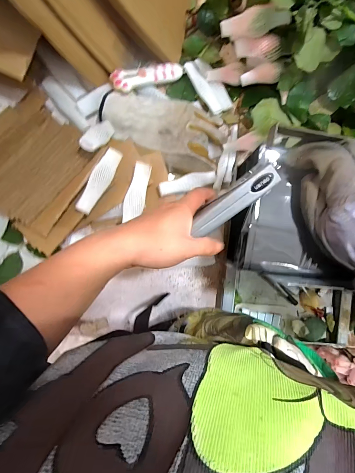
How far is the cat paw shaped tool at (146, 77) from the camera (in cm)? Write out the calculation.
Opposite edges: (110, 82), (183, 72)
Physical size across the line of sight ≈ 11.4 cm
Size in pixels = √((183 - 110)² + (82 - 72)²) = 74 px
Focal length ≈ 270 px
Distance = focal length × physical size / size in pixels = 270 × 11.4 / 74 = 41.6 cm
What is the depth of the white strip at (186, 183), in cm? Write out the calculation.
Opposite edges: (159, 192), (215, 174)
Physical size across the line of sight ≈ 8.8 cm
Size in pixels = √((215 - 159)² + (192 - 174)²) = 59 px
Distance = focal length × physical size / size in pixels = 270 × 8.8 / 59 = 40.3 cm
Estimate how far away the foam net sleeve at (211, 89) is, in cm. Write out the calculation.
Opposite edges: (188, 61), (226, 111)
Physical size across the line of sight ≈ 10.0 cm
Size in pixels = √((226 - 188)² + (111 - 61)²) = 63 px
Distance = focal length × physical size / size in pixels = 270 × 10.0 / 63 = 42.9 cm
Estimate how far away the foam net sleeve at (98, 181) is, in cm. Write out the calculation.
Opposite edges: (116, 150), (82, 213)
Physical size across the line of sight ≈ 9.5 cm
Size in pixels = √((116 - 82)² + (213 - 150)²) = 72 px
Distance = focal length × physical size / size in pixels = 270 × 9.5 / 72 = 35.6 cm
